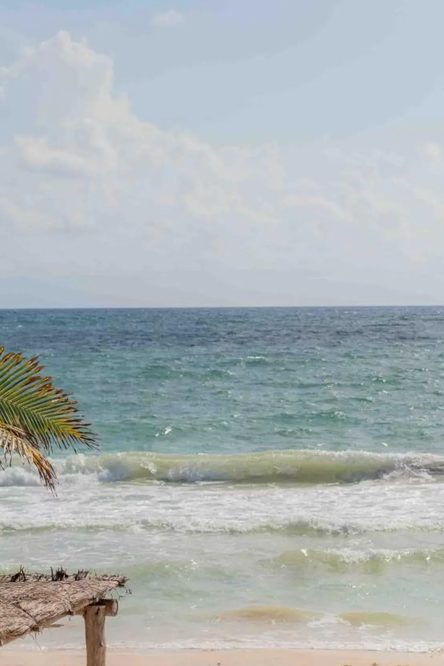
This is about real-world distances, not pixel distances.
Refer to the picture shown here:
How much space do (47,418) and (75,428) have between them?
16 cm

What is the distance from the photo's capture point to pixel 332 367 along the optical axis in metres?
54.0

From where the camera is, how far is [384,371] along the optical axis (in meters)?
52.9

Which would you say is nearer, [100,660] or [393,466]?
[100,660]

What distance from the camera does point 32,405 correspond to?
5.92m

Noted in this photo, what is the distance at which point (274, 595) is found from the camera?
1787 cm

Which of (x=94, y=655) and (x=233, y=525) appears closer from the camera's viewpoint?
(x=94, y=655)

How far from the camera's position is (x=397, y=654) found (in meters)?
14.8

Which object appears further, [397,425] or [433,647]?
[397,425]

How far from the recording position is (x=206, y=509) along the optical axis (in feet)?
83.0

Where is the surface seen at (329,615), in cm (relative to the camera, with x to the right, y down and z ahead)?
(143, 373, 1683)

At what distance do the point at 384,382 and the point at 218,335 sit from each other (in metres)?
26.2

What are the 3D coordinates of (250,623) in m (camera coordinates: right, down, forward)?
(0.37, 3.74, 16.36)

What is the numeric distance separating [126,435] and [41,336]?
40068mm

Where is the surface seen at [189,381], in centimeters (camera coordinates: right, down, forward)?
(-124, 187, 4949)

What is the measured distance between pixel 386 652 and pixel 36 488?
1505 centimetres

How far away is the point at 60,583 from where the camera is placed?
7.76m

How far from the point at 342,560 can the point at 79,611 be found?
41.1ft

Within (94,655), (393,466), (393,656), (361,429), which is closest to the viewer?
(94,655)

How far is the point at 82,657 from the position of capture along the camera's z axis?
15248 millimetres

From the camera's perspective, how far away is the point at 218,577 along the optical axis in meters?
18.9

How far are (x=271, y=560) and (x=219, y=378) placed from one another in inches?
1196

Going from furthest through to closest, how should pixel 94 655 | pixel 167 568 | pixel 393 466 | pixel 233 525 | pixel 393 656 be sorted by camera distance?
1. pixel 393 466
2. pixel 233 525
3. pixel 167 568
4. pixel 393 656
5. pixel 94 655
